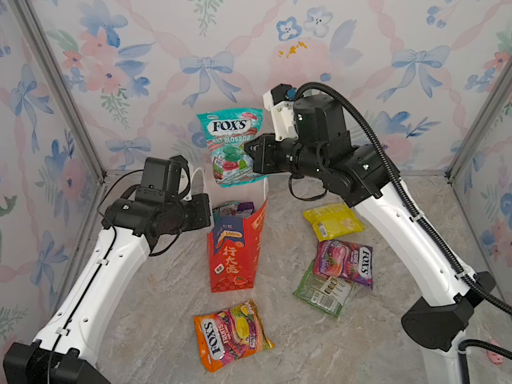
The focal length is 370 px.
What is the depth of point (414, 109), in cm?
109.2
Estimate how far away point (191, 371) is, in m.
0.837
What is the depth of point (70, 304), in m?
0.449
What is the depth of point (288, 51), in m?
0.958
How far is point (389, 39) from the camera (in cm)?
93.5
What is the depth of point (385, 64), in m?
0.982
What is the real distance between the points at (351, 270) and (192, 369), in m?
0.461
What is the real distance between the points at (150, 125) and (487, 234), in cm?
105.9
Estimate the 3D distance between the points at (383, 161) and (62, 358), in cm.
45.5
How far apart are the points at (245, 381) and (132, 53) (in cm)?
85.1
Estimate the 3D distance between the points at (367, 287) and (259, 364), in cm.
33.8
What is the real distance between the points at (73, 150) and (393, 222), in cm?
97.7
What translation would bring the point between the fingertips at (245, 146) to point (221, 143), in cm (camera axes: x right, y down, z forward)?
-4.9, -1.1, 3.1
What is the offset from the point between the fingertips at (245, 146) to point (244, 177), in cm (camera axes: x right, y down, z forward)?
-0.4, 5.5, 4.4
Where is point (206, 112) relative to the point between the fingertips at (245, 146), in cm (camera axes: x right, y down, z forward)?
-8.0, -7.3, 2.8
